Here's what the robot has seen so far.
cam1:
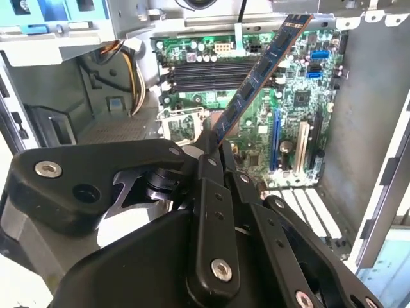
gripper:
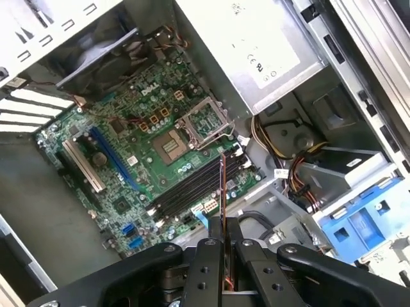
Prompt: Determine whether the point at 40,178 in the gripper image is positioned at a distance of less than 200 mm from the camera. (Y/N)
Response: N.

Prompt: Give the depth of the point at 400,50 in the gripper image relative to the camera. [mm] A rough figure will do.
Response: ~370 mm.

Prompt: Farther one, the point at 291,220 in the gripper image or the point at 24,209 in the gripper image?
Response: The point at 291,220 in the gripper image.

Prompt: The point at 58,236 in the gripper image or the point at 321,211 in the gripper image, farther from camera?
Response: The point at 58,236 in the gripper image.

